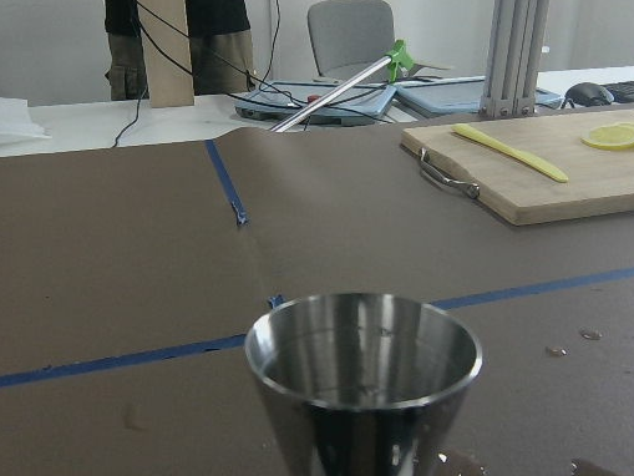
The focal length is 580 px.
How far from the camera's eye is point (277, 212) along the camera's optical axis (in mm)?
501

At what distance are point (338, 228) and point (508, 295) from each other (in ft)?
0.490

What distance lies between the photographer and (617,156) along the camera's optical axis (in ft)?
1.897

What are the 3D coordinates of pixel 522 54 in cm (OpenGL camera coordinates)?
(25.6, 22.9, -72.0)

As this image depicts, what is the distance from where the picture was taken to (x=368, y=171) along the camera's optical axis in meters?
0.592

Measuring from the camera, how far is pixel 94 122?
3.705 feet

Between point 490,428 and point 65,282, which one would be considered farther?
point 65,282

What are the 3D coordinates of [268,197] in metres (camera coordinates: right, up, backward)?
(-0.044, 0.037, -0.529)

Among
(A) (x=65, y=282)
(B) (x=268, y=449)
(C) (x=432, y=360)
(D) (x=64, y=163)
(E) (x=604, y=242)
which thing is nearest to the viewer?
(C) (x=432, y=360)

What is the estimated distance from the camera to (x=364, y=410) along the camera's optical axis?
14.5cm

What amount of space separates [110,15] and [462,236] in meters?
1.348

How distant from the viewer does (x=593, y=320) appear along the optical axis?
35.7 cm

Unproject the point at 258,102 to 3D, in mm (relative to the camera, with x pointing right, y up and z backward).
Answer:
(-113, 261, -1113)

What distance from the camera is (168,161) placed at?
621 millimetres

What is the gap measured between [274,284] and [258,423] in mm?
127

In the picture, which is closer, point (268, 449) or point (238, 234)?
point (268, 449)

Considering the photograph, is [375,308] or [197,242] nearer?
[375,308]

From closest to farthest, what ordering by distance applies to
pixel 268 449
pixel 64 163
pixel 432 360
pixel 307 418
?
pixel 307 418, pixel 432 360, pixel 268 449, pixel 64 163

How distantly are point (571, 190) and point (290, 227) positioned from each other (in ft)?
0.802

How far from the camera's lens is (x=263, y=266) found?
41.8cm

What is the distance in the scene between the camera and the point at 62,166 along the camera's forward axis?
60.7 centimetres

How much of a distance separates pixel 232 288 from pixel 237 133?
1.107ft

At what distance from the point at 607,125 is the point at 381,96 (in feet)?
1.954
